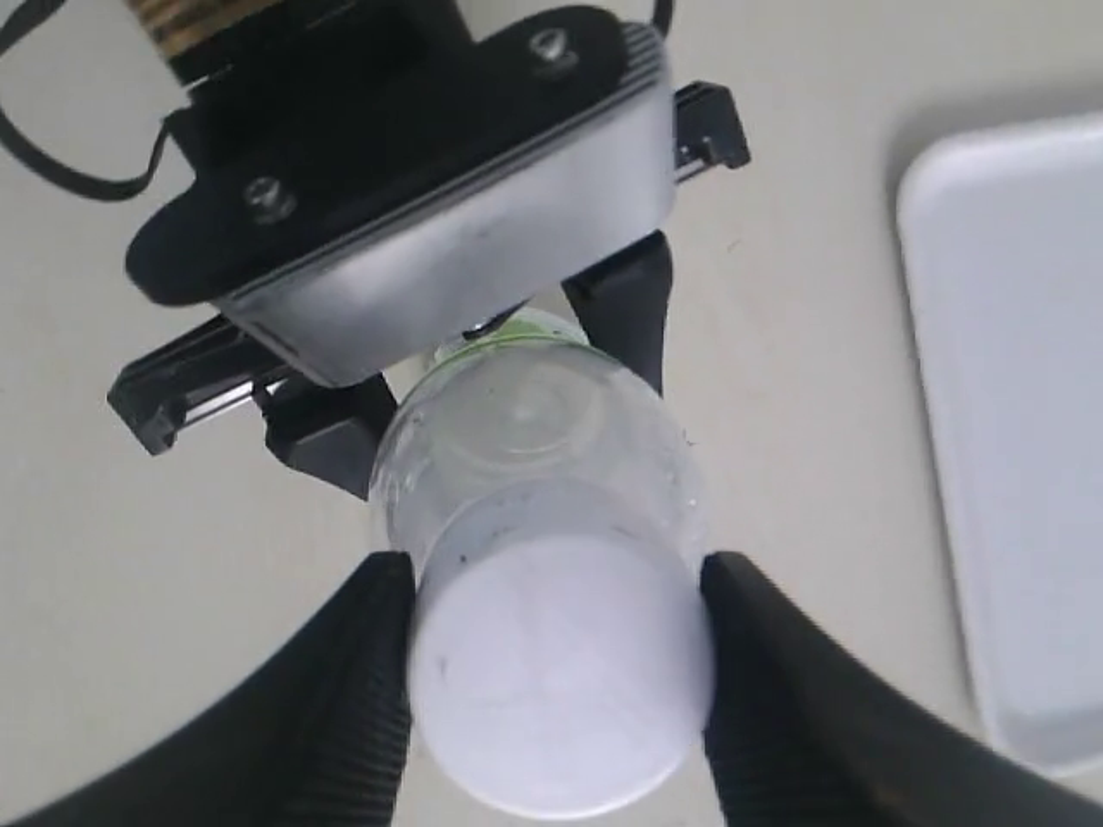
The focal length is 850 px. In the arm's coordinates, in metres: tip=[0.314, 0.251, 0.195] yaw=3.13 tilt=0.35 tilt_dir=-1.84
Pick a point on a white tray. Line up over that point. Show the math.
White tray: at (1002, 207)
Going straight down, the gripper lands at: (491, 453)
Error right in the image ~ 0.214 m
Error up in the image ~ 0.106 m
Image right, in the arm's axes = (cos(yaw), sin(yaw)) = (cos(3.13), sin(3.13)) = (-1.000, 0.012)
Image up, in the arm's axes = (-sin(yaw), cos(yaw)) = (-0.012, -1.000)
Move = error right * image right + error up * image up = 0.214 * (-1.000, 0.012) + 0.106 * (-0.012, -1.000) = (-0.215, -0.103) m
Target = tip + move = (0.314, 0.251) + (-0.215, -0.103) = (0.099, 0.148) m
Length of the move = sqrt((-0.215)**2 + (-0.103)**2) = 0.238 m
Lined up to begin with (within 0.02 m)? 0.238 >= 0.02, so no
